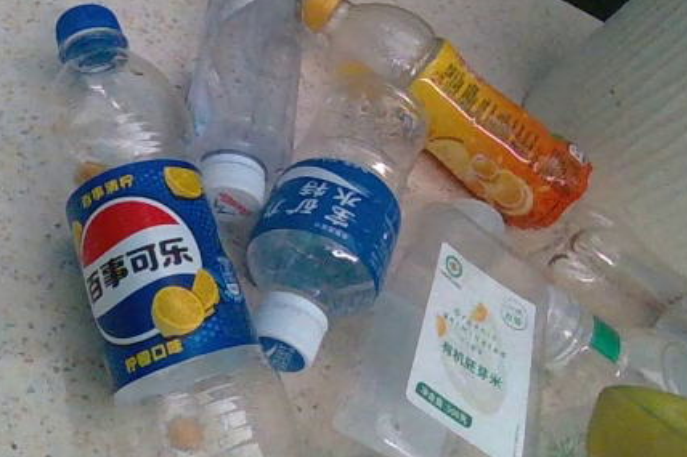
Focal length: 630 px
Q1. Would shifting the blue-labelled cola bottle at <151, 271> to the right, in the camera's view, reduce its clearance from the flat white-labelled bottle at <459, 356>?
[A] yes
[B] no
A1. [A] yes

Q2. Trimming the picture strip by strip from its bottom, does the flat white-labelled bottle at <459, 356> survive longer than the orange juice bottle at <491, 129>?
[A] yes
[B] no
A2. [B] no

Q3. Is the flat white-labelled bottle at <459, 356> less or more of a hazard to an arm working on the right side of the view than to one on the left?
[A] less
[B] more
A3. [B] more

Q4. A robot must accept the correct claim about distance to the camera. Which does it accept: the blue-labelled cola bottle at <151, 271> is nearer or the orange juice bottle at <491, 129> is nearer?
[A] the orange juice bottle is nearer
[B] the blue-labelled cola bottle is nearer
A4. [B] the blue-labelled cola bottle is nearer

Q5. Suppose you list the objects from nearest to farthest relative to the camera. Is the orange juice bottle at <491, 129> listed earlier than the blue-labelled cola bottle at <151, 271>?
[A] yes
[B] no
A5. [B] no

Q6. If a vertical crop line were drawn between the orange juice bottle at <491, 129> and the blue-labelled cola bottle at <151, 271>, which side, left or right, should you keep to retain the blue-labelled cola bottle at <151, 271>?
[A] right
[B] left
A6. [B] left

